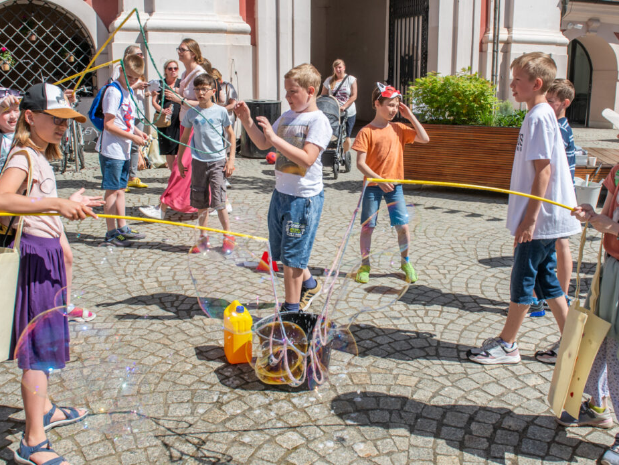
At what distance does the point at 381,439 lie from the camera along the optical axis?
9.59ft

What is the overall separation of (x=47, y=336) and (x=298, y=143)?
5.93 feet

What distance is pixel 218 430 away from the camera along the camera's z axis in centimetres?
301

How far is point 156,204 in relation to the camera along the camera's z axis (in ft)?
25.8

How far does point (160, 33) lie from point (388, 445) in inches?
392

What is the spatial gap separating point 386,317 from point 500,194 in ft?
16.4

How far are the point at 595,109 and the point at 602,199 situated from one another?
37.2 ft

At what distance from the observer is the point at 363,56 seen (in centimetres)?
1825

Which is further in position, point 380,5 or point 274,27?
point 380,5

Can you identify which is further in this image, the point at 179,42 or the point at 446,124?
the point at 179,42

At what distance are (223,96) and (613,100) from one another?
46.9ft

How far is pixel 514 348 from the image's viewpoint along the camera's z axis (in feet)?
12.2

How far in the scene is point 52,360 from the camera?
2.70 m

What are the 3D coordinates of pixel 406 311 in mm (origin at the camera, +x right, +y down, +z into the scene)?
(713, 578, 4535)

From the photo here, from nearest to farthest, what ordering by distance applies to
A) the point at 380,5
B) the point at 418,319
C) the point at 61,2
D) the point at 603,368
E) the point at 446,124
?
1. the point at 603,368
2. the point at 418,319
3. the point at 446,124
4. the point at 61,2
5. the point at 380,5

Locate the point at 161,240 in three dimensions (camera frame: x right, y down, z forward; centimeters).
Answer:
(-150, 8, 632)

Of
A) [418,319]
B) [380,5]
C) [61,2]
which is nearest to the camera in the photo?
[418,319]

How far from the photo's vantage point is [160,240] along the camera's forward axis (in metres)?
6.29

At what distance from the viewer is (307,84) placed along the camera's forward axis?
3736 mm

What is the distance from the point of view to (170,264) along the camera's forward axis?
5.54 metres

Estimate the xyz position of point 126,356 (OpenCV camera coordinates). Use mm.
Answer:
(-1026, 691, 3493)

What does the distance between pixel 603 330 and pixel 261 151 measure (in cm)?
961

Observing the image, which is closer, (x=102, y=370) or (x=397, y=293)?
(x=102, y=370)
